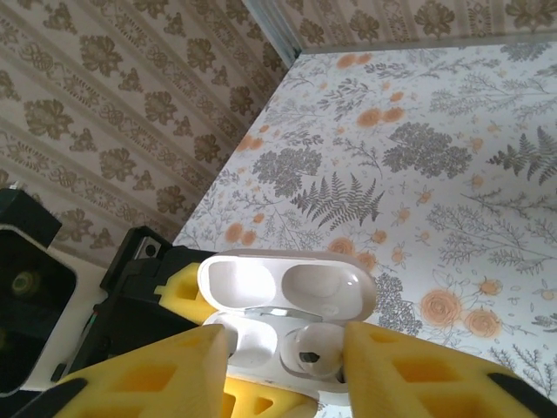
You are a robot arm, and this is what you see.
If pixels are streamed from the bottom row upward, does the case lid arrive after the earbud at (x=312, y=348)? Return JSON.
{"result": "yes"}

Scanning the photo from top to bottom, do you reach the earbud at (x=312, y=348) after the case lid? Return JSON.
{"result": "yes"}

